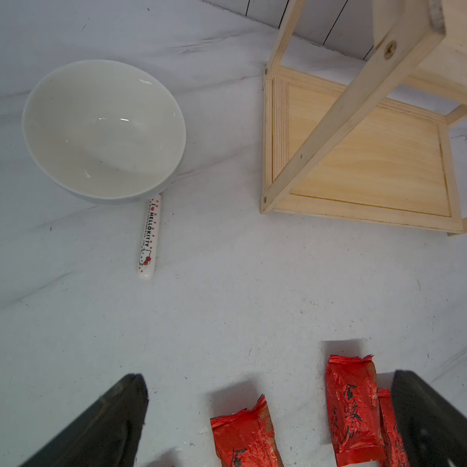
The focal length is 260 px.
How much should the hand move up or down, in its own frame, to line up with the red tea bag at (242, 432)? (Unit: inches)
The up/down move of the end effector in its own frame that lines it up with the red tea bag at (242, 432) is 6.6 inches down.

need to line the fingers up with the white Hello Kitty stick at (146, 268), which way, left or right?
Hmm, left.

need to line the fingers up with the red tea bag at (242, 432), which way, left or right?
Hmm, left.

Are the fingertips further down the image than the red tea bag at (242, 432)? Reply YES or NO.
NO.

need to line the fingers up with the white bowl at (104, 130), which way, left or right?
Hmm, left.

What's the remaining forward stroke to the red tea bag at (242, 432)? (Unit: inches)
About 2.9 inches.

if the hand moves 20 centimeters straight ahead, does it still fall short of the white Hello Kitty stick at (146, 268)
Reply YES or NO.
NO

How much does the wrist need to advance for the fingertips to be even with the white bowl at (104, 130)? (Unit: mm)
Still 214 millimeters.

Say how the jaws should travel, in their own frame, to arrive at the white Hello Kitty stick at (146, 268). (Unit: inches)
The gripper should go 4.4 inches to the left, 2.1 inches down and 5.9 inches forward.

